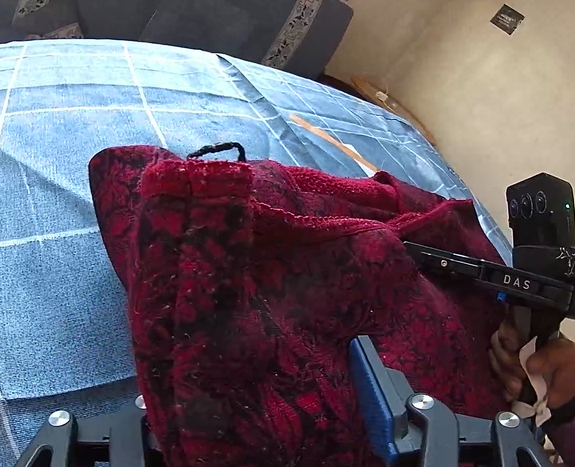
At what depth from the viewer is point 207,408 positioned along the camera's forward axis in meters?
0.062

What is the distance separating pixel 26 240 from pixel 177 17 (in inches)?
40.00

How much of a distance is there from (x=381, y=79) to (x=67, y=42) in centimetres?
197.2

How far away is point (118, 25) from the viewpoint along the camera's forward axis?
74.1 centimetres

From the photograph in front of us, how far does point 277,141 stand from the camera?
29.9 centimetres

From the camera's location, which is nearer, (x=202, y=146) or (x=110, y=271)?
(x=110, y=271)

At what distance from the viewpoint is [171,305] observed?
0.212ft

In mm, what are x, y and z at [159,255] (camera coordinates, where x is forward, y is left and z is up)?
(64, 28, -4)

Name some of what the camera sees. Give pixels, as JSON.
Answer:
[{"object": "beige wall", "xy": [532, 88]}, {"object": "dark red patterned knit garment", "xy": [261, 283]}, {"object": "blue checked bedspread", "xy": [5, 202]}]

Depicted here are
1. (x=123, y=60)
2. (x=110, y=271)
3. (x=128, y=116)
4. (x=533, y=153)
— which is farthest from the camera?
(x=533, y=153)

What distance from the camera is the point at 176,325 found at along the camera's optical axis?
0.065m

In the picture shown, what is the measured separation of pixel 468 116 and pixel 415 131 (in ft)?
3.693

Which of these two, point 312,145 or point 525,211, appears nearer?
point 525,211

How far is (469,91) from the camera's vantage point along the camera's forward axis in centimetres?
147.5

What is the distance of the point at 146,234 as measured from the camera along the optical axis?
2.49 inches

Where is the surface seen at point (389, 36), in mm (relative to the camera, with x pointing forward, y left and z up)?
(1553, -620, 1226)

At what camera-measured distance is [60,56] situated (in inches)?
8.63

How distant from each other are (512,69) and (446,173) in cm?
136.7
